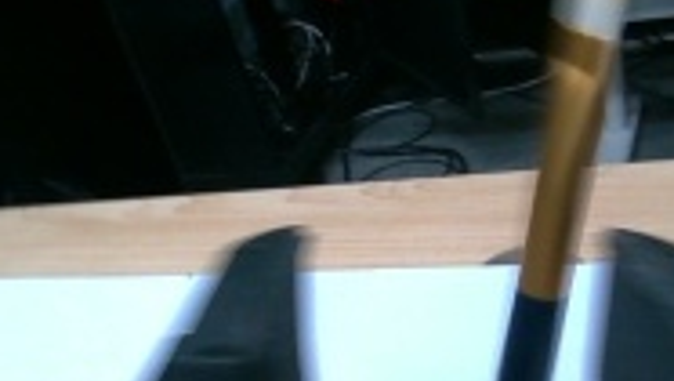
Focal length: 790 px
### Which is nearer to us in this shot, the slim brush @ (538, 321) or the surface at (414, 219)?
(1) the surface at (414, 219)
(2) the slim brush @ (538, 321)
2

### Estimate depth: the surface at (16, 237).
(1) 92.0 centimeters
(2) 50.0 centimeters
2

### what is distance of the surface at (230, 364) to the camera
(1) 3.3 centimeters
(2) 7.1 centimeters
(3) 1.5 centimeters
2

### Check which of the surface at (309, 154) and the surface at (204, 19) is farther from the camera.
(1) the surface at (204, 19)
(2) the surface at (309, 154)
2

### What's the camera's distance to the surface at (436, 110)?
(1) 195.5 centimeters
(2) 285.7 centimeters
1

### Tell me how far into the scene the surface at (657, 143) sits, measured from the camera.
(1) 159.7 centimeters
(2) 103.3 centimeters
1

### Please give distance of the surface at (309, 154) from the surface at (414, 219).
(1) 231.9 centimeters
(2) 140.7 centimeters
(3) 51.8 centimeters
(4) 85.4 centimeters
2

